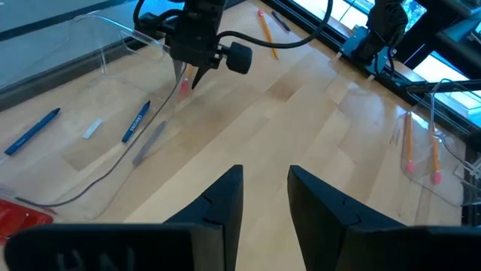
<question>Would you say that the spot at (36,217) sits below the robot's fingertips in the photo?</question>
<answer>Yes.</answer>
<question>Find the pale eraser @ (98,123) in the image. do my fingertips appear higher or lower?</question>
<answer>The fingertips are lower in the image.</answer>
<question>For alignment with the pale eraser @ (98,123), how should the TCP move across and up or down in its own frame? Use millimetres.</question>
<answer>Move the gripper 236 millimetres to the left and 51 millimetres down.</answer>
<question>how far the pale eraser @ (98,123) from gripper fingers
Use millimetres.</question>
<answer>357 millimetres, roughly.</answer>
